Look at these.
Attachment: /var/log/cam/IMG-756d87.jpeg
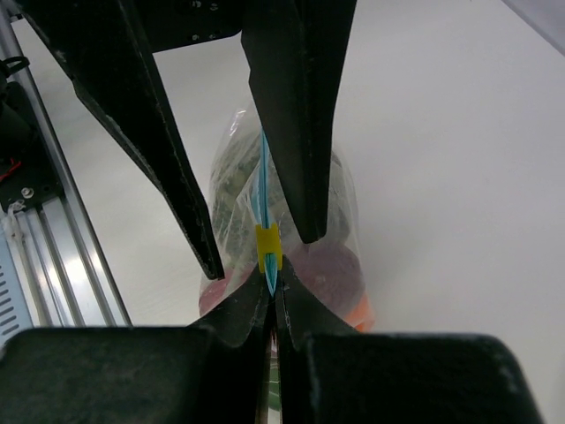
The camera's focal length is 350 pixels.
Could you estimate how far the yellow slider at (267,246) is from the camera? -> The yellow slider at (267,246) lies at roughly 12.5 cm from the camera.
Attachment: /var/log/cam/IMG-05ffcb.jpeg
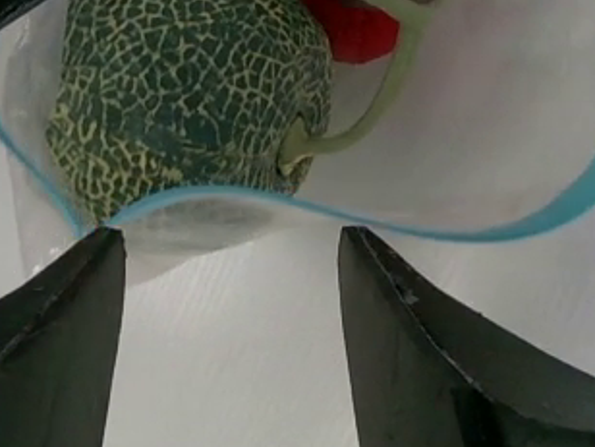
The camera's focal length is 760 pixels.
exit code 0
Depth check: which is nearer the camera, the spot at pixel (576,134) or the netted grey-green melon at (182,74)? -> The spot at pixel (576,134) and the netted grey-green melon at (182,74) differ in depth, and the closer of them is the netted grey-green melon at (182,74).
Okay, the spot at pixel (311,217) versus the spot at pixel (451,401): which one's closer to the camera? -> Of the spot at pixel (311,217) and the spot at pixel (451,401), the one in front from the camera's view is the spot at pixel (451,401).
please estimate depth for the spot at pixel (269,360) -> From the lens, the spot at pixel (269,360) is about 38.4 cm away.
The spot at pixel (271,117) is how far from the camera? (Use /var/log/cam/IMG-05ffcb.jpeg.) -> Seen from the camera, the spot at pixel (271,117) lies at a depth of 23.8 cm.
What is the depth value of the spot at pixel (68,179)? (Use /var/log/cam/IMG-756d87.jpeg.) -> From the lens, the spot at pixel (68,179) is about 44.0 cm away.
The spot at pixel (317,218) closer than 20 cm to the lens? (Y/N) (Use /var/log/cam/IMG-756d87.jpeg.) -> Y
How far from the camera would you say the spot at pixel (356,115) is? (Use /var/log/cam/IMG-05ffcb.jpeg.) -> The camera's distance to the spot at pixel (356,115) comes out to 36.4 cm.
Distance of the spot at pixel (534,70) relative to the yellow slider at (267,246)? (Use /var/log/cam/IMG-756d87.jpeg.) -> The straight-line distance between the yellow slider at (267,246) and the spot at pixel (534,70) is 58.1 cm.
